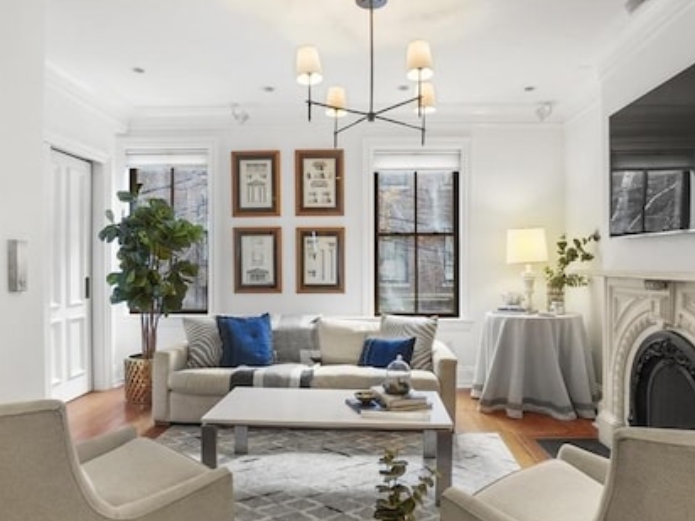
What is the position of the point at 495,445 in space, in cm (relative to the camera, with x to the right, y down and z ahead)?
(97, 122, 361)

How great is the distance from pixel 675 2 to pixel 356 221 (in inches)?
121

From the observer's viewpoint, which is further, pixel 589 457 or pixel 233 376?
pixel 233 376

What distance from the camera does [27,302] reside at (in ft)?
9.68

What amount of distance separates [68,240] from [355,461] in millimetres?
3136

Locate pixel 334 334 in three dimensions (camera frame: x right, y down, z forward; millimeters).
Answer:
(-100, 604, 4511)

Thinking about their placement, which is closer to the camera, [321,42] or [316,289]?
[321,42]

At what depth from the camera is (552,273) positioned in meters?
4.74

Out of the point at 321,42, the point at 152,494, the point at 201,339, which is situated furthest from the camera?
the point at 201,339

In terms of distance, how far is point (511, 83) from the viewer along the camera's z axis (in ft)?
14.9

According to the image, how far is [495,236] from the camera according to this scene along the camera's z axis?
523 cm

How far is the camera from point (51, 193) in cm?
452

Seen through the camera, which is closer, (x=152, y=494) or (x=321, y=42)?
(x=152, y=494)

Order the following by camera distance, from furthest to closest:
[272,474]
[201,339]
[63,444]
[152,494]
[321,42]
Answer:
[201,339] → [321,42] → [272,474] → [152,494] → [63,444]

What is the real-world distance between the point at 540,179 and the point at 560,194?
238 mm

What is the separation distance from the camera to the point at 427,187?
17.7 ft

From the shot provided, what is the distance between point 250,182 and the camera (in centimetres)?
536

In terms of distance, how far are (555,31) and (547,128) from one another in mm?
1814

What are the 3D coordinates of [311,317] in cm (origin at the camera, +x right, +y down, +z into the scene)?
(-31, 50, 483)

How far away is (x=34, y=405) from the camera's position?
4.74 feet

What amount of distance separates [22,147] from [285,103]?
8.59ft

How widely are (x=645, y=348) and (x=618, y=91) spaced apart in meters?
1.76

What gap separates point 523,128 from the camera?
524 centimetres
